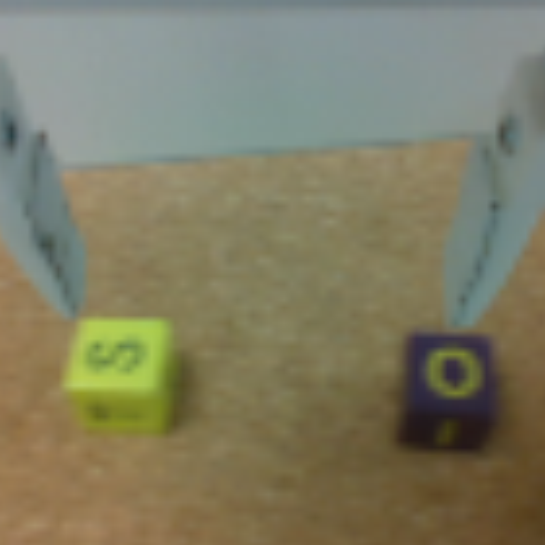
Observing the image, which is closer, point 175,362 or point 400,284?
point 175,362

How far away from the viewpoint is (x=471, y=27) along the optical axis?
16.93 inches

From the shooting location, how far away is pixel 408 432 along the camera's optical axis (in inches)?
12.72

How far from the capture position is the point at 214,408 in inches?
13.67

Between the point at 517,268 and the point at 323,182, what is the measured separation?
10.7 centimetres

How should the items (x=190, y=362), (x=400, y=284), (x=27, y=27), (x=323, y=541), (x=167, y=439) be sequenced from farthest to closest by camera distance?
(x=27, y=27), (x=400, y=284), (x=190, y=362), (x=167, y=439), (x=323, y=541)

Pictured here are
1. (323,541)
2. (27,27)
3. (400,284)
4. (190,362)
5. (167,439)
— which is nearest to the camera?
(323,541)

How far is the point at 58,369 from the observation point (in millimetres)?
359

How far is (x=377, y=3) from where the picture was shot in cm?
42.3

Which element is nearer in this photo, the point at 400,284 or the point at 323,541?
the point at 323,541

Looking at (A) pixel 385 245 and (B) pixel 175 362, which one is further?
(A) pixel 385 245

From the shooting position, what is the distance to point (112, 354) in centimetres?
32.2

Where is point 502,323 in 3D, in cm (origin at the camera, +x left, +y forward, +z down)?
(-10.4, 37.2, 2.3)

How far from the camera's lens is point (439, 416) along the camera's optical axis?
0.311m

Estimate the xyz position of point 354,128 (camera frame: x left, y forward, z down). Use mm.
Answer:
(-44, 444, -78)

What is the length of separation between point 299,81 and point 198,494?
0.222m

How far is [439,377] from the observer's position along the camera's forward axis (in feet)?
1.039

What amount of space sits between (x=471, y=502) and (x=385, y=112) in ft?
0.706

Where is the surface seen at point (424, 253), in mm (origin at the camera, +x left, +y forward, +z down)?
(-74, 397, -9)

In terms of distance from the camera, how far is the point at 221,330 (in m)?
0.371

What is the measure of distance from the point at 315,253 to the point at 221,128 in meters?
0.093

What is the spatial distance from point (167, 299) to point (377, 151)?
14.3 cm

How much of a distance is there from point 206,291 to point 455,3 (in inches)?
7.84
